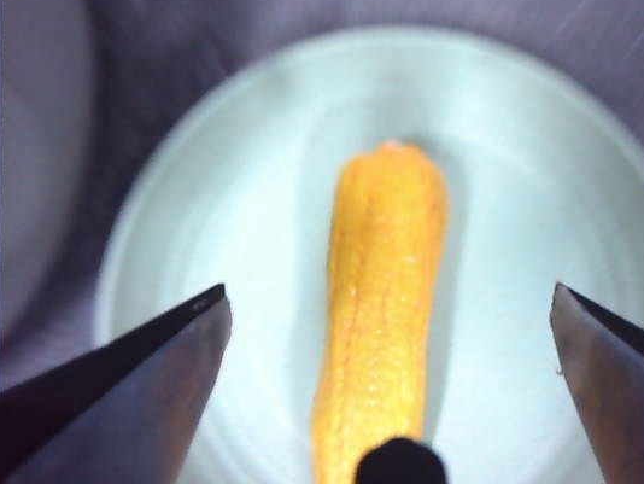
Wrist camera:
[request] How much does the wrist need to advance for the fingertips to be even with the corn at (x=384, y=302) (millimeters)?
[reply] I'd say 31 mm.
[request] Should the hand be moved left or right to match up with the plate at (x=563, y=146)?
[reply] Looks like right.
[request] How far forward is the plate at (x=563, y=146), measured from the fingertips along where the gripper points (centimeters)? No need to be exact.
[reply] 8 cm along the approach axis.
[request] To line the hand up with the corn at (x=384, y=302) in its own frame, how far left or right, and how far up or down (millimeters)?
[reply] Move the gripper 2 mm to the left and 21 mm down.
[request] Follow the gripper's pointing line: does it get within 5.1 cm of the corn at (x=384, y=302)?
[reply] Yep.
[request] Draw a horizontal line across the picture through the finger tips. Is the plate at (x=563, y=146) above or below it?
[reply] The plate at (x=563, y=146) appears above the finger tips in the picture.
